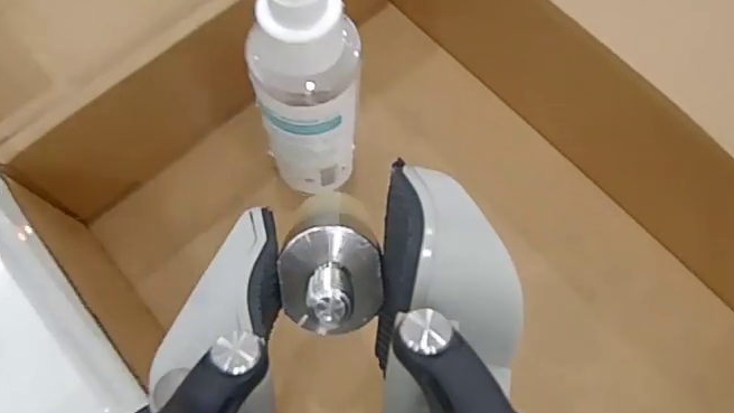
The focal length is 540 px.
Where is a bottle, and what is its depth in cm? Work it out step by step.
Position in the image: (302, 49)
Edges: (246, 57), (360, 57)
Apparent size = 360 - 246 = 114 px
Actual size ≈ 3.7 cm
Distance from the camera = focal length * actual size / apparent size = 540 * 3.7 / 114 = 17.5 cm
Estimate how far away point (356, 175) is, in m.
0.265
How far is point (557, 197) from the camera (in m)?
0.260
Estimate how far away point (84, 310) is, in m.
0.158
